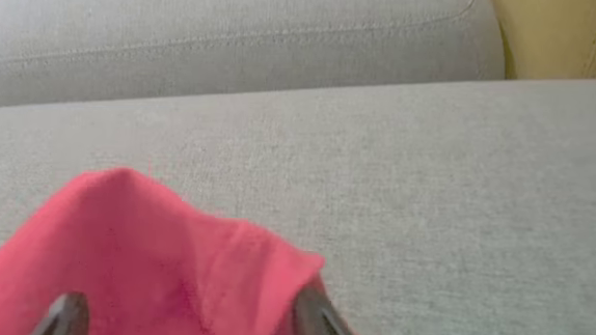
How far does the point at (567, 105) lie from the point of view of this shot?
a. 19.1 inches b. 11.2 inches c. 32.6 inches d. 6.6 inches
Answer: b
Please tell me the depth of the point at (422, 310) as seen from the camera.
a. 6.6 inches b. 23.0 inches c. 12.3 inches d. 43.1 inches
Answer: a
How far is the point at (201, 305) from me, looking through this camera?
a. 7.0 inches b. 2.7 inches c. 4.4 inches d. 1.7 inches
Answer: c
